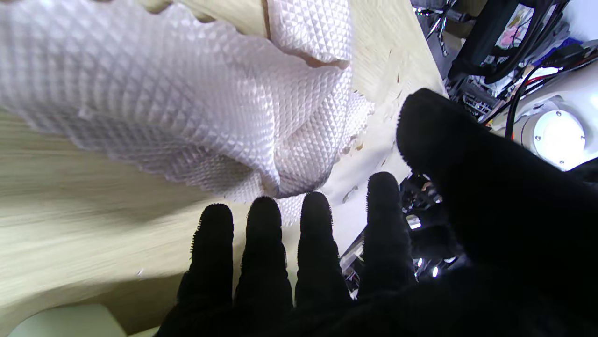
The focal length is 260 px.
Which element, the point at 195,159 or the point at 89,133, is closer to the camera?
the point at 89,133

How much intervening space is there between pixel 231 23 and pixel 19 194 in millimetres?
107

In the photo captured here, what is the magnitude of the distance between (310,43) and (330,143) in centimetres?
5.6

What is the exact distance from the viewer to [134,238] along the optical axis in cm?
15.3

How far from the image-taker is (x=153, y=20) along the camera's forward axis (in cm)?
8.7

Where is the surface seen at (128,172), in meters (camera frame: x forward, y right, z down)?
(0.122, -0.084, 0.003)

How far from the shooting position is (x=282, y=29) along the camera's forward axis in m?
0.13

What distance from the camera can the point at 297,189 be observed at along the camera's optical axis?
156 mm

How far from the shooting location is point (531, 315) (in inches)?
1.74

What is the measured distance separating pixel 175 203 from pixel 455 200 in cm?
15.3

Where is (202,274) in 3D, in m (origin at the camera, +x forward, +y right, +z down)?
(0.094, -0.037, 0.040)

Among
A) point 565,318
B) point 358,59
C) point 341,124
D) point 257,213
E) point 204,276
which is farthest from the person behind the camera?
point 358,59

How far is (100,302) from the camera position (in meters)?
0.17

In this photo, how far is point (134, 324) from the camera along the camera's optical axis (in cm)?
21.2

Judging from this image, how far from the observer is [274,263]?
3.99 inches

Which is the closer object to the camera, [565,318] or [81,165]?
[565,318]

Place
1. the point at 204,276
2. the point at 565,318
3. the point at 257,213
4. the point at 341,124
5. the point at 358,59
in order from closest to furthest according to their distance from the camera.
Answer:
the point at 565,318
the point at 204,276
the point at 257,213
the point at 341,124
the point at 358,59

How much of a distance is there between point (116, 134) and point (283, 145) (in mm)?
81

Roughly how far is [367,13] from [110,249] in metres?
0.23

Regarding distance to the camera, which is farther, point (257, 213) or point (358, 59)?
point (358, 59)

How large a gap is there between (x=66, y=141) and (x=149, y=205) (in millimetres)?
60

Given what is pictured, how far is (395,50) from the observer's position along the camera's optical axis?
254 mm

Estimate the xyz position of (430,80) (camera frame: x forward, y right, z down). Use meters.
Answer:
(0.408, 0.205, -0.137)
